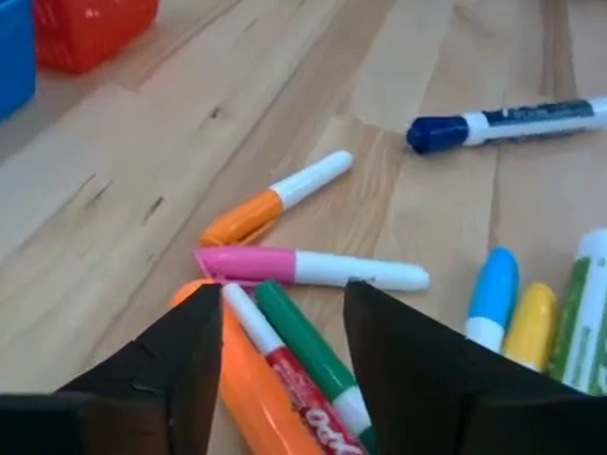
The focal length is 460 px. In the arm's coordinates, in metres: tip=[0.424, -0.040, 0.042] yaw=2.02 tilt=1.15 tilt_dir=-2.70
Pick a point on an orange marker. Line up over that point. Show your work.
Orange marker: pixel (285, 448)
Where the gripper would land: (279, 374)
Gap right in the picture ~ 0.001 m
Gap up in the picture ~ -0.021 m
Picture right, in the arm's axes = (cos(yaw), sin(yaw)) = (cos(2.02), sin(2.02)) = (-0.434, 0.901)
Picture up, in the arm's axes = (-sin(yaw), cos(yaw)) = (-0.901, -0.434)
Move = gap right * picture right + gap up * picture up = 0.001 * (-0.434, 0.901) + (-0.021) * (-0.901, -0.434) = (0.018, 0.010) m
Target = tip + move = (0.424, -0.040) + (0.018, 0.010) = (0.442, -0.030) m
Length of the move = sqrt(0.018**2 + 0.010**2) = 0.021 m
Lined up already (within 0.02 m)? 0.021 >= 0.02, so no
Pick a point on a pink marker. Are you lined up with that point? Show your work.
Pink marker: pixel (245, 264)
Where the gripper would land: (279, 374)
Gap right in the picture ~ -0.010 m
Gap up in the picture ~ 0.045 m
Picture right, in the arm's axes = (cos(yaw), sin(yaw)) = (cos(2.02), sin(2.02)) = (-0.434, 0.901)
Picture up, in the arm's axes = (-sin(yaw), cos(yaw)) = (-0.901, -0.434)
Move = gap right * picture right + gap up * picture up = -0.010 * (-0.434, 0.901) + 0.045 * (-0.901, -0.434) = (-0.036, -0.029) m
Target = tip + move = (0.424, -0.040) + (-0.036, -0.029) = (0.388, -0.069) m
Length of the move = sqrt((-0.036)**2 + (-0.029)**2) = 0.046 m
Lined up (within 0.02 m)? 0.046 >= 0.02, so no
